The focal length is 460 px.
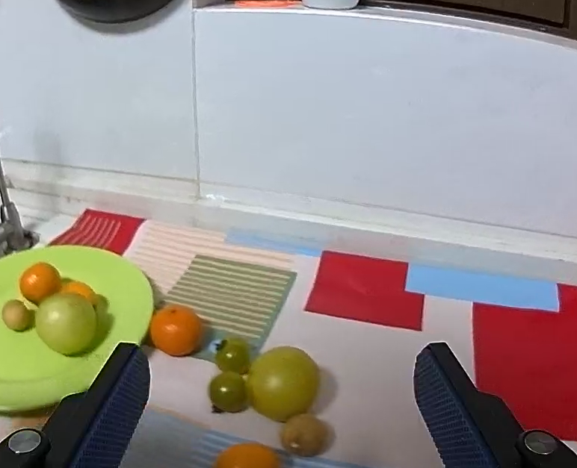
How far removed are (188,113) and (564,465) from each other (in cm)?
45.8

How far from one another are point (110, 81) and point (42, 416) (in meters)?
0.36

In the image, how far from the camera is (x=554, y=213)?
406mm

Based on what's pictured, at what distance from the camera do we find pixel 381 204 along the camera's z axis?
45.4cm

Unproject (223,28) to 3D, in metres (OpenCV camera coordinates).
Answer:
(-0.063, -0.198, 0.410)

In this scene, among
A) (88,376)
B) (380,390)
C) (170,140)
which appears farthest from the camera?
(170,140)

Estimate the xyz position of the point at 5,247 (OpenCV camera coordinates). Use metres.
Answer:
(-0.346, 0.018, 0.489)

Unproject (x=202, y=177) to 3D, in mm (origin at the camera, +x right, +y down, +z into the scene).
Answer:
(-94, -62, 495)

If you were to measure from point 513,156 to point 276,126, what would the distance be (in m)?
0.23

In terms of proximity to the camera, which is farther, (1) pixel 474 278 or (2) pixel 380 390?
(1) pixel 474 278

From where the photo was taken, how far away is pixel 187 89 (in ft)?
1.48

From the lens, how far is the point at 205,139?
1.550 ft

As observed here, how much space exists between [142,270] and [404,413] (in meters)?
0.29

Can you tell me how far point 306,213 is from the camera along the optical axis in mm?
475

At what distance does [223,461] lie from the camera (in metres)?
0.24

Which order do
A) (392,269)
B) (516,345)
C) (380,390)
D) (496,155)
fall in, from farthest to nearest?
(392,269) > (496,155) > (516,345) > (380,390)

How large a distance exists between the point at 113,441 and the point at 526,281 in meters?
0.43

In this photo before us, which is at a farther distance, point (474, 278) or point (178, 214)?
point (178, 214)

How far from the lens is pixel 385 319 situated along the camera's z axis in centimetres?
39.5

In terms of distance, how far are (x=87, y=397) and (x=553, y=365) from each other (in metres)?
0.37

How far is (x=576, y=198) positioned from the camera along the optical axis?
39.1 centimetres

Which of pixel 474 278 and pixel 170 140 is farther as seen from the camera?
pixel 170 140

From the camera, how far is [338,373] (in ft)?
1.12
